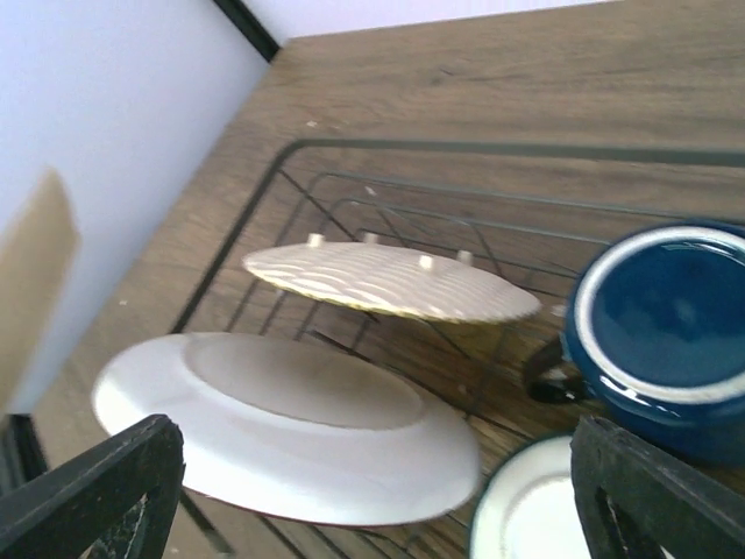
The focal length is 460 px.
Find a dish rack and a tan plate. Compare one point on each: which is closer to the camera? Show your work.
Dish rack: pixel (533, 209), depth ≈ 35.0 cm
Tan plate: pixel (370, 276), depth ≈ 22.1 cm
Depths: 22.1 < 35.0
Closer: tan plate
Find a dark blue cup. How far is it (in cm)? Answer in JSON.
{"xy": [653, 337], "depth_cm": 17.1}
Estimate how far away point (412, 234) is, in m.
0.406
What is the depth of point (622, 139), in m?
0.334
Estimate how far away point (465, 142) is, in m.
0.420
